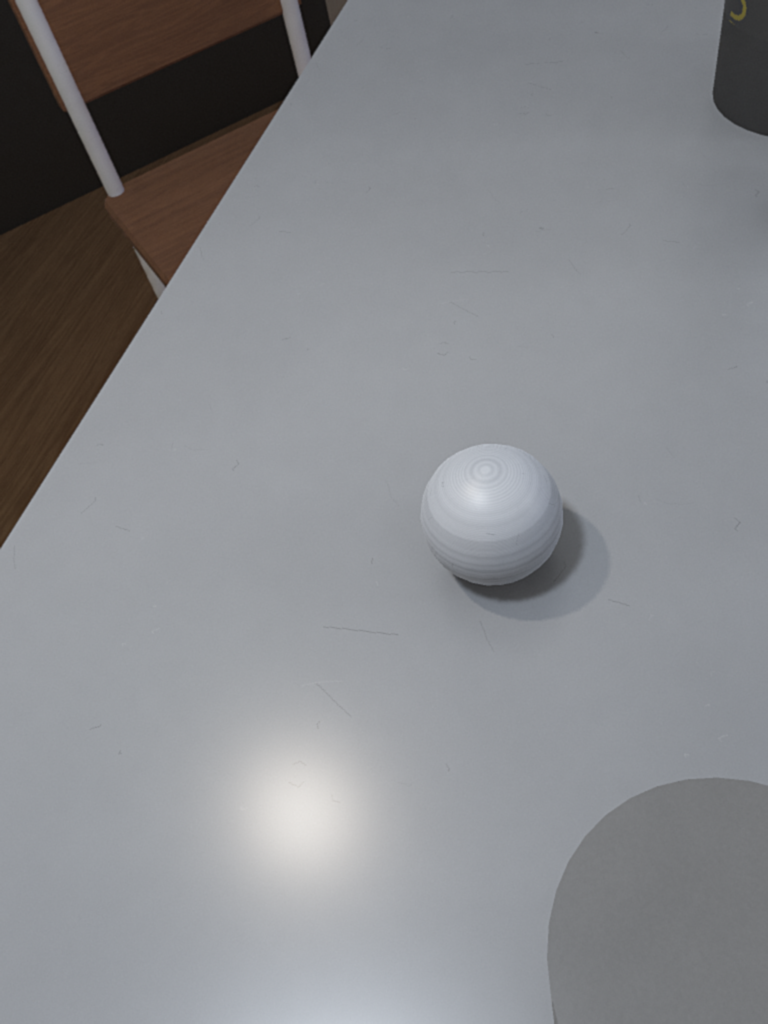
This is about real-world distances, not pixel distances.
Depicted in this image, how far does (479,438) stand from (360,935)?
0.546ft

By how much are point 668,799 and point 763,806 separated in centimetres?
1.5

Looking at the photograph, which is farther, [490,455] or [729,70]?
[729,70]

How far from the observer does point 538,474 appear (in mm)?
244

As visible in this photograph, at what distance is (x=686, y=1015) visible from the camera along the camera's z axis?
0.124 meters

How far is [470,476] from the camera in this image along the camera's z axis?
0.241 m

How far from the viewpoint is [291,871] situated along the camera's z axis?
226mm

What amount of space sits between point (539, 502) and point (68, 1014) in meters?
0.181

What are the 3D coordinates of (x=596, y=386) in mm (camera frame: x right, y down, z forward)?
(78, -46, 310)

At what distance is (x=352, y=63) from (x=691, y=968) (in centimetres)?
49.7

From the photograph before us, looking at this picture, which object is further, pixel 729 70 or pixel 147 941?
pixel 729 70

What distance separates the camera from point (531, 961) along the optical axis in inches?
8.01

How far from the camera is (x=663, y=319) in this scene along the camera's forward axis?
0.325m

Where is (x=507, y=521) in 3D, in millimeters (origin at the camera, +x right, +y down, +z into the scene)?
(34, 3, 236)

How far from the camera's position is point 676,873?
0.445 ft

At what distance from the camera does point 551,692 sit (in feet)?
0.798

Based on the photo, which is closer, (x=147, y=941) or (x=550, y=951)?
(x=550, y=951)
